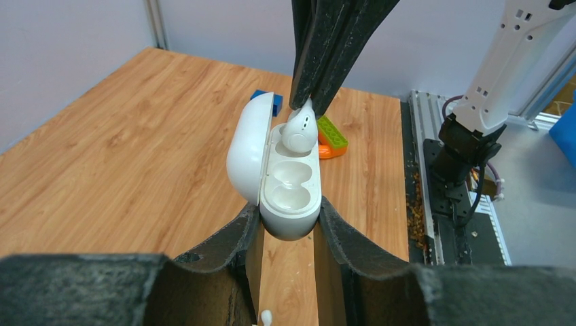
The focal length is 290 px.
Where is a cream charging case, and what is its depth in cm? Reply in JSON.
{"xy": [272, 173], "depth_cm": 11.9}
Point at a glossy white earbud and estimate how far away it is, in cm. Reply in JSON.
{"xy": [301, 128], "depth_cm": 12.7}
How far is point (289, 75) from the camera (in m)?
0.79
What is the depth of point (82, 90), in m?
0.64
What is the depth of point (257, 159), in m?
0.10
